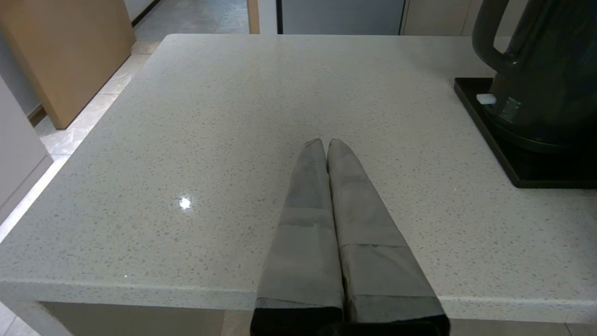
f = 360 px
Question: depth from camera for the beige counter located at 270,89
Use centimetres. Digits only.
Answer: 60.6

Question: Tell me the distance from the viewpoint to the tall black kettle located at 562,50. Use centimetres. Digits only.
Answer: 39.9

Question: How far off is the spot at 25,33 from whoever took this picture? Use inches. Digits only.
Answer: 69.4

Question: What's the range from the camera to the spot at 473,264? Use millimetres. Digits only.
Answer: 351

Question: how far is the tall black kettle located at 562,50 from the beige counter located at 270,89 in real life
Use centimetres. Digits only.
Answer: 40.0

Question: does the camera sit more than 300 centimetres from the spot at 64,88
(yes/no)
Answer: no

